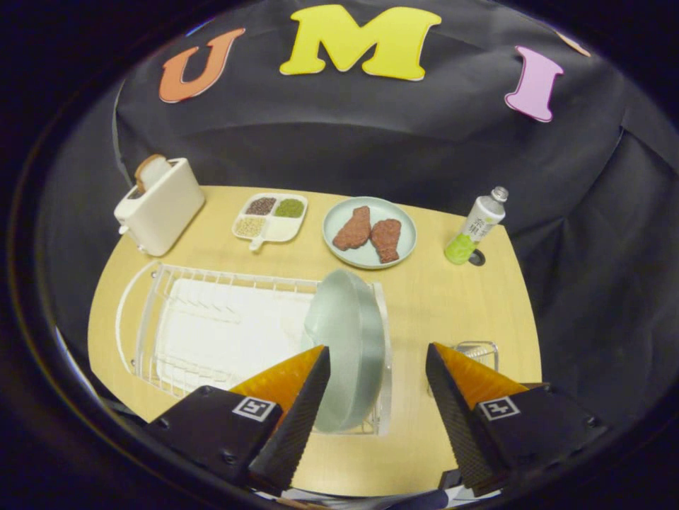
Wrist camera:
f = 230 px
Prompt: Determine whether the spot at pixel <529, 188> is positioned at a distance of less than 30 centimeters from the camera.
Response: no

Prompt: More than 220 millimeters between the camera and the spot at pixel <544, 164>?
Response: yes

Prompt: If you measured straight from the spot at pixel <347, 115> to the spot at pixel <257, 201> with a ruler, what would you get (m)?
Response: about 0.336 meters

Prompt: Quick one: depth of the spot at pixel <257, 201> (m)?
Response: about 0.568 meters

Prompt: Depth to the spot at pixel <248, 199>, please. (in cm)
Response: about 58.4 centimeters

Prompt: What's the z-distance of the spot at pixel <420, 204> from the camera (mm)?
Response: about 645 millimeters

